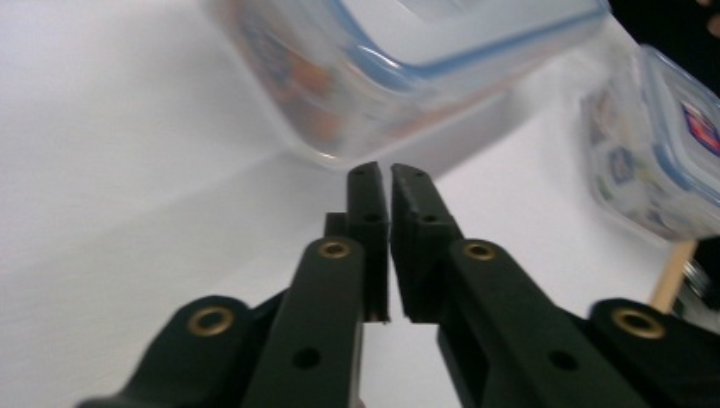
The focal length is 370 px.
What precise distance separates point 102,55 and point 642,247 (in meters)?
0.317

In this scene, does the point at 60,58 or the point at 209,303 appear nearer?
the point at 209,303

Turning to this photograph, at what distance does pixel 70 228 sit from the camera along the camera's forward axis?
113 millimetres

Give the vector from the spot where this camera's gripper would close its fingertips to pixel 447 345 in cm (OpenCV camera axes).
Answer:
(0.8, 2.3, -3.7)

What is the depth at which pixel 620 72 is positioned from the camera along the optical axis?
0.838ft

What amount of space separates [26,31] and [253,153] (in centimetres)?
9.0

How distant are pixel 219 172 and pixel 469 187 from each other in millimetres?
124

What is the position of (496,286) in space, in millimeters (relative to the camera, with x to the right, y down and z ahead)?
(25, 15, 65)

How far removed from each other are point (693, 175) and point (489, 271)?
0.209 m

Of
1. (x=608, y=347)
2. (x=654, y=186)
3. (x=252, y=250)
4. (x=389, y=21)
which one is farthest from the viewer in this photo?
(x=654, y=186)

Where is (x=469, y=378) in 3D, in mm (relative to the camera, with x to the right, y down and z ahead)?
(20, 32, 67)

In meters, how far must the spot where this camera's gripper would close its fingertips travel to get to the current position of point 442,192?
0.079

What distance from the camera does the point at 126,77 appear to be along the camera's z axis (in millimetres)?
141

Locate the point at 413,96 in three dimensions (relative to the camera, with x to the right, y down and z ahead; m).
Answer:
(0.017, -0.033, 0.114)

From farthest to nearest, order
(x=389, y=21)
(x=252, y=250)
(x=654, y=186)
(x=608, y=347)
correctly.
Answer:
(x=654, y=186) → (x=252, y=250) → (x=389, y=21) → (x=608, y=347)

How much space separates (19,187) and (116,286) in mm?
42

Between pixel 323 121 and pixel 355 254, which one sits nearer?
pixel 355 254

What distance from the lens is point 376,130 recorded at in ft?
0.456

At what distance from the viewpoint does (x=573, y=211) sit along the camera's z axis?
225 mm

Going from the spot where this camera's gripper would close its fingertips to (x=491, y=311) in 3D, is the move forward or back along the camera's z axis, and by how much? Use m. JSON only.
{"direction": "back", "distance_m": 0.054}

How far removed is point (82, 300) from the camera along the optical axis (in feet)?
0.348

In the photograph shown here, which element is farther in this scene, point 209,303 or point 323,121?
point 323,121

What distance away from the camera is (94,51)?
0.460ft

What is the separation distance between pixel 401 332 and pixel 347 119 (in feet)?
0.275

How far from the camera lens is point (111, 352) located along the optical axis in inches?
4.08

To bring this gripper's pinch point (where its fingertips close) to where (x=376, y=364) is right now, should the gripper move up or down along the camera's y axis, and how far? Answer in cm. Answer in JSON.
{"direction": "down", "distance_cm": 5.2}

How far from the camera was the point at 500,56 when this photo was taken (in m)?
0.138
